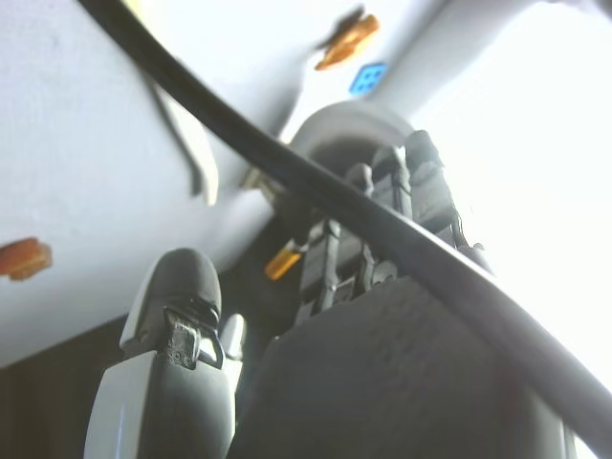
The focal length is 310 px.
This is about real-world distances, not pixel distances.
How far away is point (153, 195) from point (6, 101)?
7.53 inches

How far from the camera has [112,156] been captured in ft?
0.939

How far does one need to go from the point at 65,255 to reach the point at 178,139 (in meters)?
0.216

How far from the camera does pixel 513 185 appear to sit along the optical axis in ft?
1.465

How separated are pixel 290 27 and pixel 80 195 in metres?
0.259

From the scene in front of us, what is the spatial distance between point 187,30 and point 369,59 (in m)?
0.247

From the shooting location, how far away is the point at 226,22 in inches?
9.33

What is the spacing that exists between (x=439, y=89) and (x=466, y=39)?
0.064m

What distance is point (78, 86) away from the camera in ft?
0.698

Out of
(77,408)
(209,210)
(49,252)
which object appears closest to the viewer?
(49,252)

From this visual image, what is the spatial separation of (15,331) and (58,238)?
26.2 centimetres

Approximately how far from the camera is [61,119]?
0.226 m

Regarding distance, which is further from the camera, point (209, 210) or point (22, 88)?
point (209, 210)

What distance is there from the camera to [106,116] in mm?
247

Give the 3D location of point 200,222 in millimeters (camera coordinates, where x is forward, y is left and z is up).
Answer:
(522, 208, 27)

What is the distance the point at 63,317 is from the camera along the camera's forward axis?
530mm

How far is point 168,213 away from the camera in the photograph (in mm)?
439

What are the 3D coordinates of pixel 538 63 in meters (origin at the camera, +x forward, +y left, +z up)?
(0.361, -0.254, 0.206)

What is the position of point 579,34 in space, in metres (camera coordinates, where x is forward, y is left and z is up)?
(0.330, -0.279, 0.223)

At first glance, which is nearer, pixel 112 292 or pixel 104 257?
pixel 104 257

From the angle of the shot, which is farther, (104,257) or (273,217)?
(273,217)

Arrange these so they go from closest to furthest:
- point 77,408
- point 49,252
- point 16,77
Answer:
point 16,77
point 49,252
point 77,408

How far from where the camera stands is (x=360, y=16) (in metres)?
0.319
